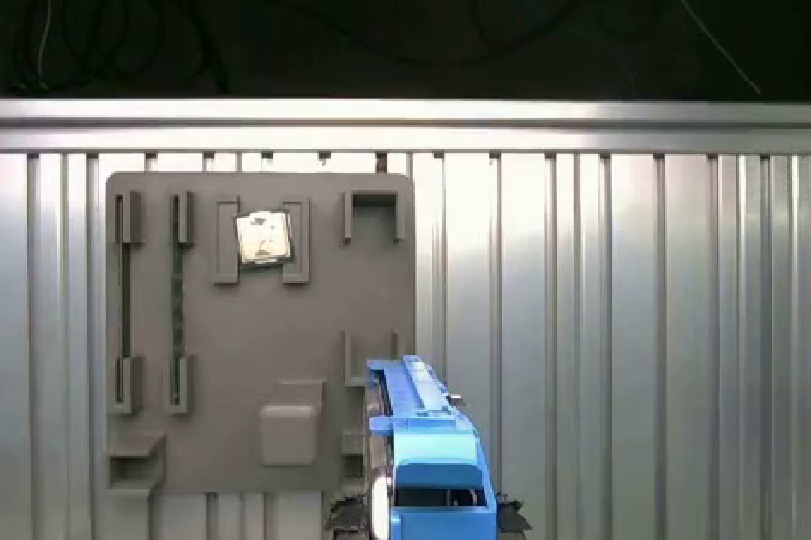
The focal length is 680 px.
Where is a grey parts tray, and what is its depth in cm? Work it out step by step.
Location: (259, 285)
Endpoints: (260, 173), (260, 489)
Apparent span = 489 - 173 = 316 px
Real span ≈ 21.5 cm
Distance = focal length * real span / apparent span = 680 * 21.5 / 316 = 46.3 cm
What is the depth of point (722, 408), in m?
0.486
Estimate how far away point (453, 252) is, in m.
0.476
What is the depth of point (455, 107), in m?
0.473
